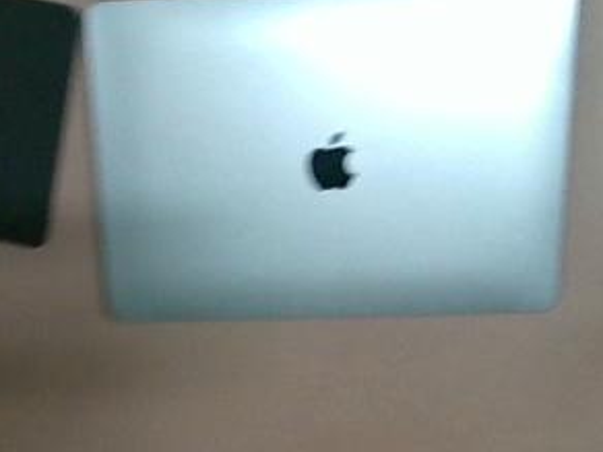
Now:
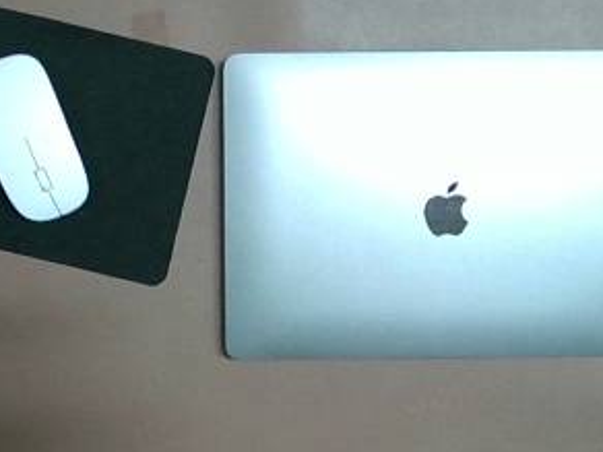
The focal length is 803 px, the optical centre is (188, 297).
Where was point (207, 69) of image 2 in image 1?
[71, 18]
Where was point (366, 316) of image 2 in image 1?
[252, 275]
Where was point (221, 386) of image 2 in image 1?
[109, 348]
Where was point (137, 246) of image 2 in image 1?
[11, 208]
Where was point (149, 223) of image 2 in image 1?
[24, 184]
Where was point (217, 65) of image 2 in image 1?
[82, 14]
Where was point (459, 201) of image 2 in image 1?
[344, 152]
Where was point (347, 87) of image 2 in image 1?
[221, 33]
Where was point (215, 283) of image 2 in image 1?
[96, 244]
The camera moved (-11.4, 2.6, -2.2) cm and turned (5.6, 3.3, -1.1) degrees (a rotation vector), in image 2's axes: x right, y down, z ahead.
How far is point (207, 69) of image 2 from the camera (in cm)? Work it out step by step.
Same point in image 1: (71, 18)
Lens distortion: small
With the camera's turn undone = (71, 18) rotated by (-5.6, -3.3, 1.1) degrees = (32, 99)
Disparity in x = 32 - 207 = -175 px
Pixels from centre = 32 - 188 = -156 px
Depth = (focal length × move right - pixels from centre × move ahead) / disparity = (803 × (-11.4) - (-156) × (-2.2)) / (-175) = (-9154.2 - 343.2) / (-175) = -9497.4 / (-175) = 54.3 cm
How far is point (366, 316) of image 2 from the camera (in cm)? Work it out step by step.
Same point in image 1: (252, 275)
Lens distortion: small
With the camera's turn undone = (252, 275) rotated by (-5.6, -3.3, 1.1) degrees = (205, 354)
Disparity in x = 205 - 366 = -161 px
Pixels from centre = 205 - 188 = 17 px
Depth = (focal length × move right - pixels from centre × move ahead) / disparity = (803 × (-11.4) - 17 × (-2.2)) / (-161) = (-9154.2 - (-37.4)) / (-161) = -9116.8 / (-161) = 56.6 cm
